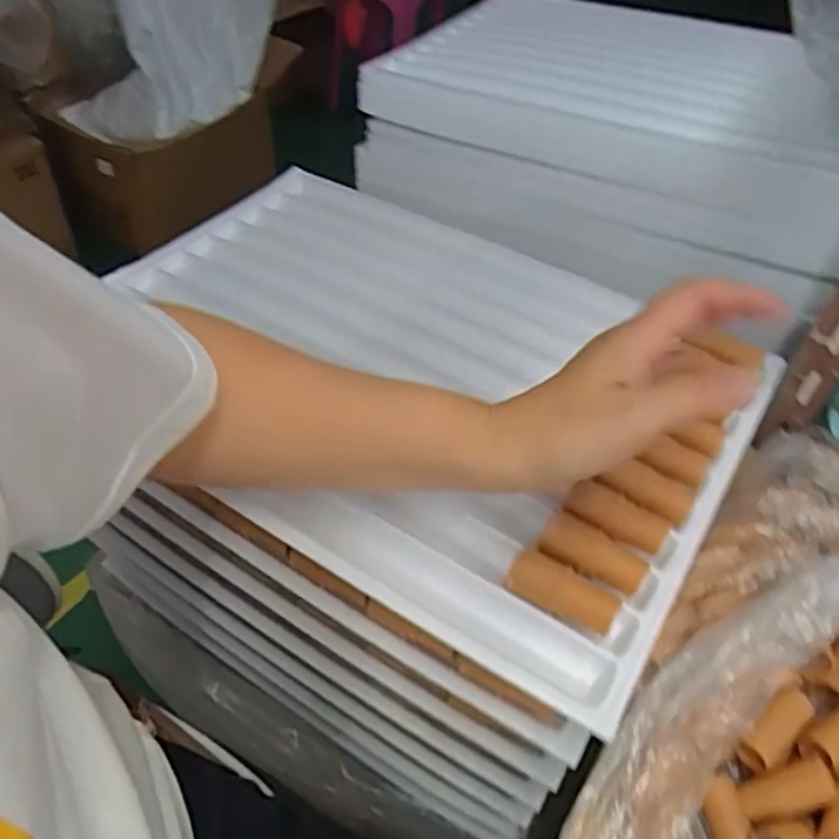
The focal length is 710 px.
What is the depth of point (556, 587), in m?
0.36
